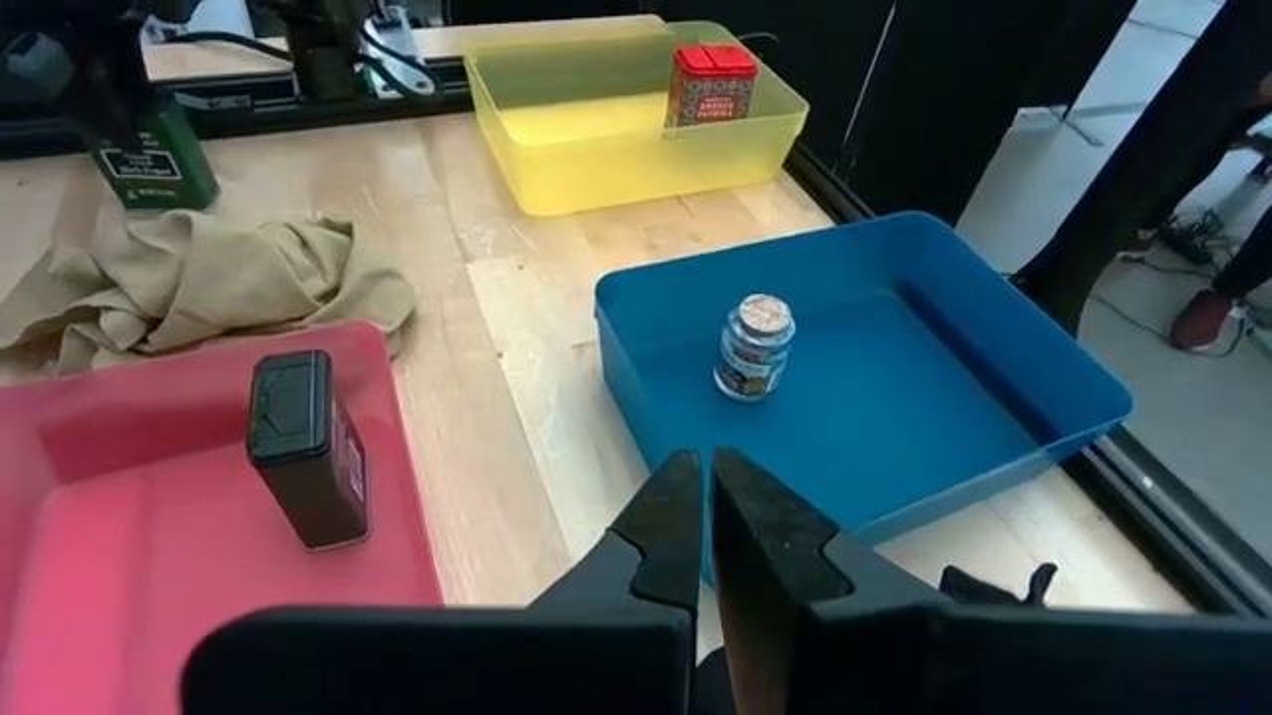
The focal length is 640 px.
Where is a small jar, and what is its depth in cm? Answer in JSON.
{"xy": [758, 334], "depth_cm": 36.1}
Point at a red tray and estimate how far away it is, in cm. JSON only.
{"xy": [152, 547], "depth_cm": 30.3}
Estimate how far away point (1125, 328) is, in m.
1.742
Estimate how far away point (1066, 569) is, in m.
0.344
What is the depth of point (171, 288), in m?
0.314
